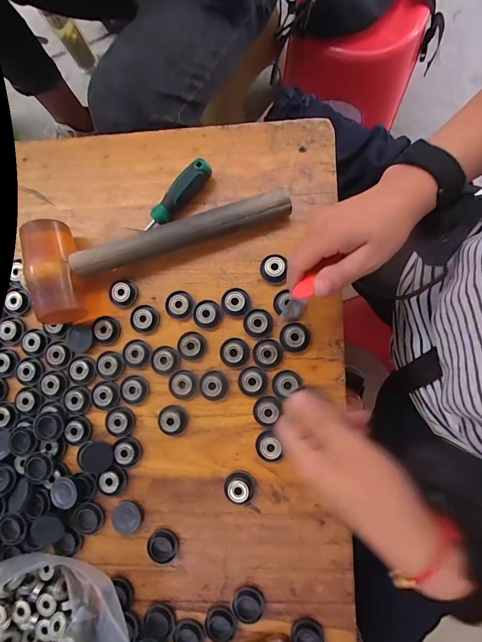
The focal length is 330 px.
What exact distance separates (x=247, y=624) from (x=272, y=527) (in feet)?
0.323

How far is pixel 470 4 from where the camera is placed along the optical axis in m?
0.954

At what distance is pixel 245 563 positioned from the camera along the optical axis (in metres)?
0.347

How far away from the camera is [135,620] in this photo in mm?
347

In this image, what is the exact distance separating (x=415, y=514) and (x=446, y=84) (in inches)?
46.96

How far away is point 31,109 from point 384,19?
108.2 centimetres

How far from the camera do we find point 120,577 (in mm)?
357

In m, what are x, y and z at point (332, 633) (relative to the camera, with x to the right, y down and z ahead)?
(0.093, 0.316, 0.333)

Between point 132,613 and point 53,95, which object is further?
point 53,95

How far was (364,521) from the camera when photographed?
0.686ft

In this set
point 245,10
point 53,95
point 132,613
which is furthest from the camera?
point 53,95

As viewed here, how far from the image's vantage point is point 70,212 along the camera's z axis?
41.4cm

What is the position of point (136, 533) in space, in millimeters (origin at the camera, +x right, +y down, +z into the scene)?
(-114, 233, 361)

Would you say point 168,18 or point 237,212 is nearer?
point 237,212

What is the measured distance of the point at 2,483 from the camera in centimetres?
36.7

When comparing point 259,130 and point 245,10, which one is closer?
point 259,130

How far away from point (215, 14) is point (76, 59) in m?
0.885

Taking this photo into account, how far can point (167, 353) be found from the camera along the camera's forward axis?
0.371 meters

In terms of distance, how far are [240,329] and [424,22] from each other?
0.777m

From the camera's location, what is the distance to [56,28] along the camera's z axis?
99.0cm

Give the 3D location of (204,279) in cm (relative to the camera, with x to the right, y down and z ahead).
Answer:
(-4.2, -4.9, 38.3)

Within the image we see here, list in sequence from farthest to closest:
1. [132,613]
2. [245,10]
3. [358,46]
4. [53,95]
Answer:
1. [53,95]
2. [358,46]
3. [245,10]
4. [132,613]

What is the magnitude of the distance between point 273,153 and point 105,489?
429 millimetres
